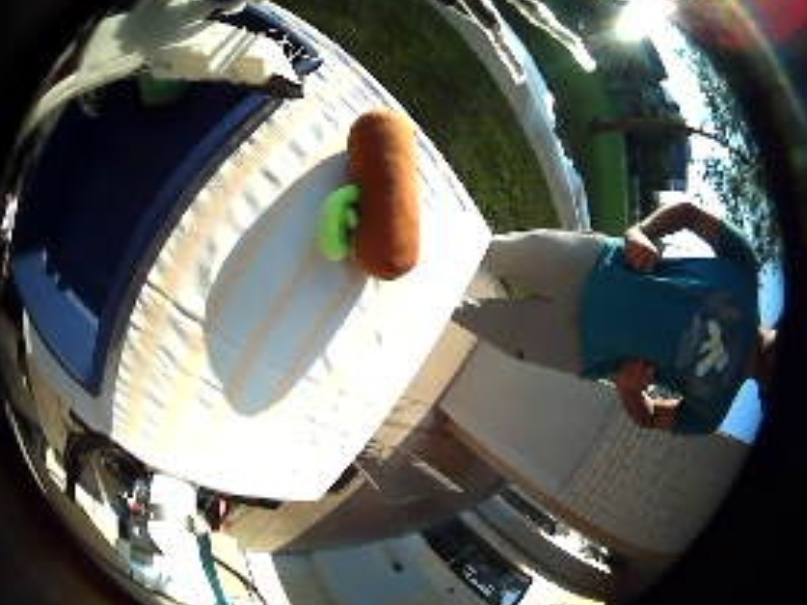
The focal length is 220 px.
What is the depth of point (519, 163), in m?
1.673
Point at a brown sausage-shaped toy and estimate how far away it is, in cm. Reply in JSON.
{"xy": [383, 137], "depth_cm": 20.2}
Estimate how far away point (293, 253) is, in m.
0.255
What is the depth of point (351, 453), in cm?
35.9
